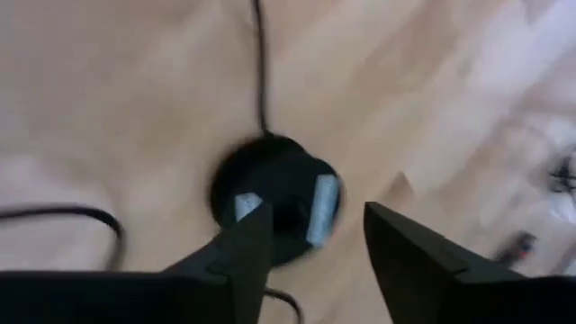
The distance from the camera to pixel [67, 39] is 0.121 metres.
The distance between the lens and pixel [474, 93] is 0.253 metres.
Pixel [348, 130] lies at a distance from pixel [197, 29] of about 0.112 metres.
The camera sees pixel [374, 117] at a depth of 0.208 metres.
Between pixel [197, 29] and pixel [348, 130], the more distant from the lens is pixel [348, 130].
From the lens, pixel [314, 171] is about 0.175 metres away.
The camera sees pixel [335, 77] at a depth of 0.185 metres.
